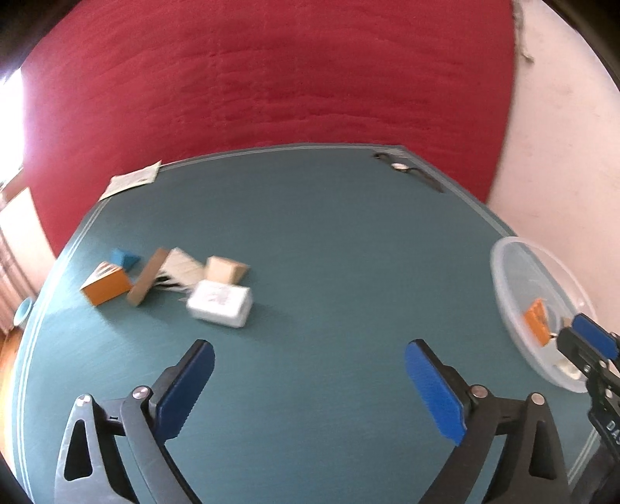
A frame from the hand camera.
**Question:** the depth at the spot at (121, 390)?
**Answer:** around 12.6 cm

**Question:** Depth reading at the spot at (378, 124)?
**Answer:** around 52.2 cm

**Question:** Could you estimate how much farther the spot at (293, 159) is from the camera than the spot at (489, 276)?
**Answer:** around 20.1 cm

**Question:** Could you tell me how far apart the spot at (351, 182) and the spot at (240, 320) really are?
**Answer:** around 29.0 cm

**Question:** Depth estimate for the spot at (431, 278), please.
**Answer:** around 22.5 cm

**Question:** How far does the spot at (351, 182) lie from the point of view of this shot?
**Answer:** around 36.6 cm

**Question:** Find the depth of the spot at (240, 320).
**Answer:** around 17.4 cm

